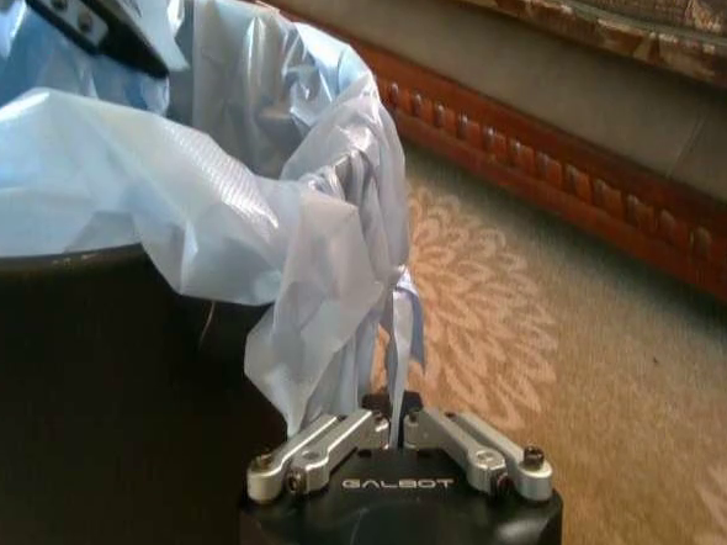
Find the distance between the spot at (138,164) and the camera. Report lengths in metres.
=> 0.098 m
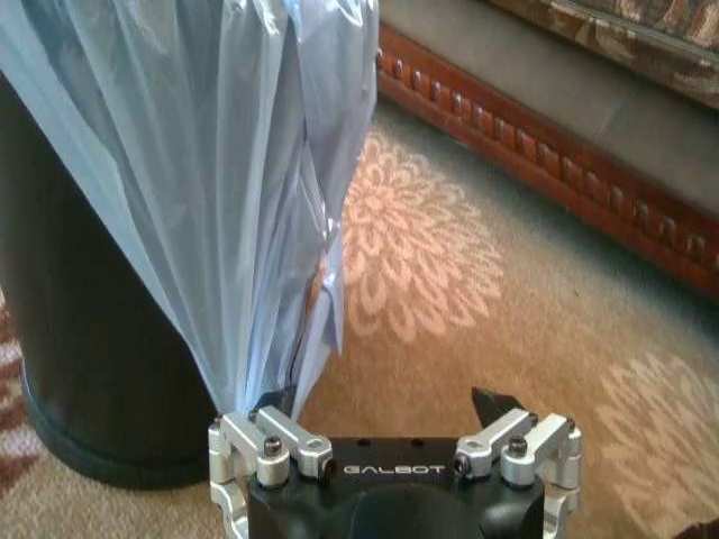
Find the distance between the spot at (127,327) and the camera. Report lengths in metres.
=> 0.204 m
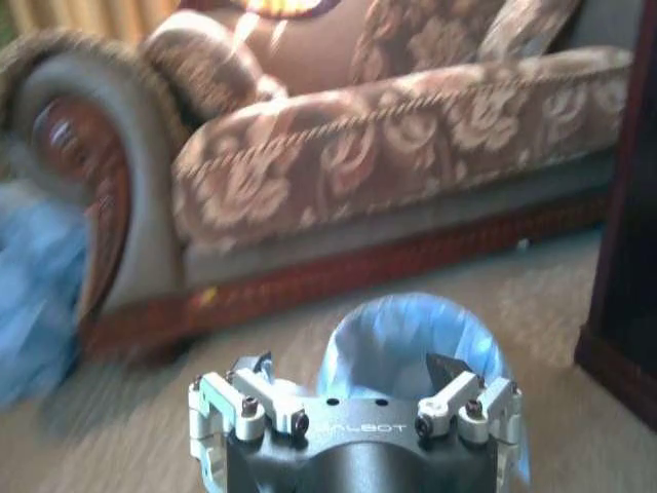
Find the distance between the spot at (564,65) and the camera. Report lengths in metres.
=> 0.908 m
